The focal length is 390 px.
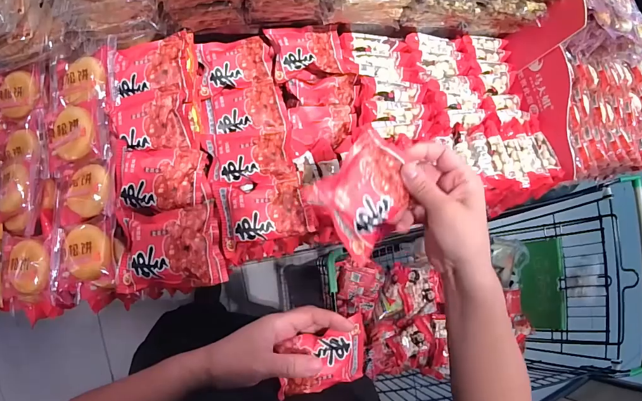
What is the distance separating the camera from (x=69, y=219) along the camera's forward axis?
34.5cm

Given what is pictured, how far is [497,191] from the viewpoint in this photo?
1.705 feet

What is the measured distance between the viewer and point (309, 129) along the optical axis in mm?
474

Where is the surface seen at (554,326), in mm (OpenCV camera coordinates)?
(679, 350, 931)

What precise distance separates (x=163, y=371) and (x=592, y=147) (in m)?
0.738

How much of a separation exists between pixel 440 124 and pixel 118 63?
407 millimetres

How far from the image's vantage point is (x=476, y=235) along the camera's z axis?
0.317 meters

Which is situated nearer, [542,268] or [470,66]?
[470,66]

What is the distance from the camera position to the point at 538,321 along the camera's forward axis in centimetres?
97.3

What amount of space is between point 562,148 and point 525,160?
0.074 meters

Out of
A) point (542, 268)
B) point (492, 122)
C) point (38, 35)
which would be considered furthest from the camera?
point (542, 268)

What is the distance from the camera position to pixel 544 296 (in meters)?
0.961

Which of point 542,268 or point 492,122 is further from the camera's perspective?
point 542,268

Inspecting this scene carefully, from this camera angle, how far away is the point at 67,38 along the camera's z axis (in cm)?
33.6

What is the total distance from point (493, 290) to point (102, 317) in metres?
1.375

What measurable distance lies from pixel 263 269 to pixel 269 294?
96 mm

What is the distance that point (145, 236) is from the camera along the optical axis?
33.4cm

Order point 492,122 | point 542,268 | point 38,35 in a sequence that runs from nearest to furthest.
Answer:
point 38,35
point 492,122
point 542,268

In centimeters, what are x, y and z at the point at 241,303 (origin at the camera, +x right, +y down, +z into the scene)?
(-29.2, 38.1, 137.9)

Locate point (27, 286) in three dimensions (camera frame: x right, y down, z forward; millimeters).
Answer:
(-282, 79, 287)

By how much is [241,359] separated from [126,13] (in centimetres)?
35.1

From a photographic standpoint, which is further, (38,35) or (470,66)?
(470,66)

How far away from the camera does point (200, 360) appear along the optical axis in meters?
0.322
